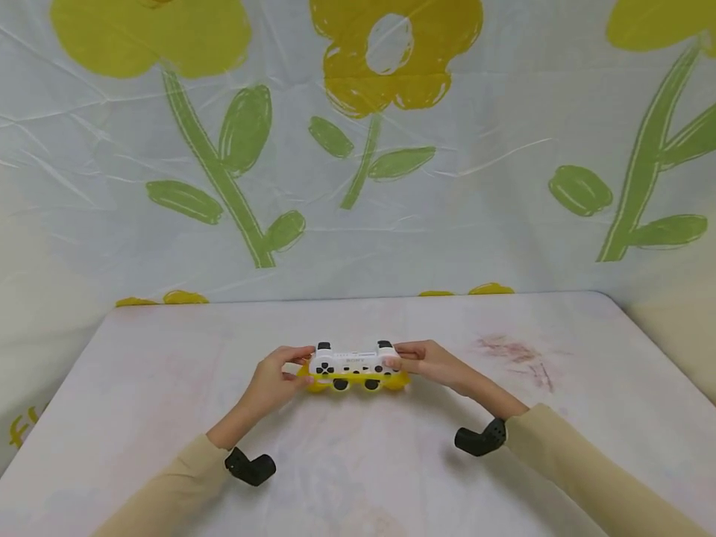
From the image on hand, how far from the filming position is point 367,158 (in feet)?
1.64

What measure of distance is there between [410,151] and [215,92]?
0.900 feet

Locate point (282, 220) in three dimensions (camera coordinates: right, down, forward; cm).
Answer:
(-12.7, -8.8, 57.2)

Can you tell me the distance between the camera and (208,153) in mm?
488

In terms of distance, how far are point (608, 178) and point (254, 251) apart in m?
0.56

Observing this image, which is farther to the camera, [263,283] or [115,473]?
[263,283]

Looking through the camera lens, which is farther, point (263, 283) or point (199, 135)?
point (263, 283)

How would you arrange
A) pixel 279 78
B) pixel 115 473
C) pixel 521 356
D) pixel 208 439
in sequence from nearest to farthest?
1. pixel 208 439
2. pixel 279 78
3. pixel 115 473
4. pixel 521 356

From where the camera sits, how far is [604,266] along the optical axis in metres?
0.70

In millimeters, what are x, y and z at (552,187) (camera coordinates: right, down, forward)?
(291, -135, 571)

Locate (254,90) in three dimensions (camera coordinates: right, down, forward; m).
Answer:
(-0.134, -0.250, 0.434)

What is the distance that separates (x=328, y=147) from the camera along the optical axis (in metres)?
0.48

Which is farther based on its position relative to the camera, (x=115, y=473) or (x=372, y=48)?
(x=115, y=473)

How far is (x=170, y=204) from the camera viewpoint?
53.1cm

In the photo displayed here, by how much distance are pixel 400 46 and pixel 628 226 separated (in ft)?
1.62

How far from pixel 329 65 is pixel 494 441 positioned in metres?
0.52

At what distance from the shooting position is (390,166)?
1.681 feet

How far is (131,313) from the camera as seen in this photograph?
0.69m

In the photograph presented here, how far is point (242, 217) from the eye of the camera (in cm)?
56.6

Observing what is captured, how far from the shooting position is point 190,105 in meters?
0.44

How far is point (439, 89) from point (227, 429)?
1.682 feet

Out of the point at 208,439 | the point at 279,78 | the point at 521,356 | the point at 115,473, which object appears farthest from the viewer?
the point at 521,356

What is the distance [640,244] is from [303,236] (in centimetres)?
57.3
